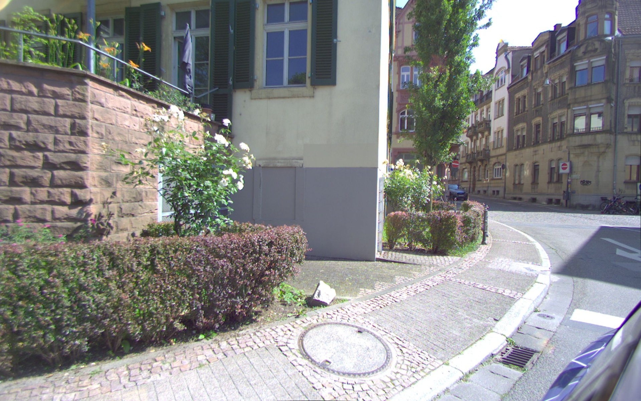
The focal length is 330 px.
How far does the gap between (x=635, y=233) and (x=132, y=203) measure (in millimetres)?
15935

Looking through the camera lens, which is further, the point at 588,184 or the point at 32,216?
the point at 588,184

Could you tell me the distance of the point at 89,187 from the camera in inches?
145

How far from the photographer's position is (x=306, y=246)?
6.52m

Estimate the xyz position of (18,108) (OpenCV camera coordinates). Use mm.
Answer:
(-3035, -859, 3375)

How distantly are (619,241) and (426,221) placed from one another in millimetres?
7668

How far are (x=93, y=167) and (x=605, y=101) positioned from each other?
1219 inches

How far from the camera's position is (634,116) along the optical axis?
78.3 ft

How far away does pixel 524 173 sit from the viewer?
109 ft

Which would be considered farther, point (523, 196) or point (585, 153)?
point (523, 196)

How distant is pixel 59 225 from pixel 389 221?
5749 mm

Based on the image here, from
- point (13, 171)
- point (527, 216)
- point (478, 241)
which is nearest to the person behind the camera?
point (13, 171)

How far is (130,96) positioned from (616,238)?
14.0m

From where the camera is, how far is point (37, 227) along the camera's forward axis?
3456mm

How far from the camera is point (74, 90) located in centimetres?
360

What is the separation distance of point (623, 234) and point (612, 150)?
1680 cm

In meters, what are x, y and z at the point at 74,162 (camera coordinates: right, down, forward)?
(-2.61, -0.35, 3.59)

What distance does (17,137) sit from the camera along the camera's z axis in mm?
3384

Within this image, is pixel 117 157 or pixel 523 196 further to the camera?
pixel 523 196

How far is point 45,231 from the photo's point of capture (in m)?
3.46

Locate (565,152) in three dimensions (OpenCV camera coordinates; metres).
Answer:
(20.23, -3.44, 26.91)

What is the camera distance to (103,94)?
12.6 ft

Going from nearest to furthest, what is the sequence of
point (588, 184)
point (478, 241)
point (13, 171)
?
point (13, 171) < point (478, 241) < point (588, 184)
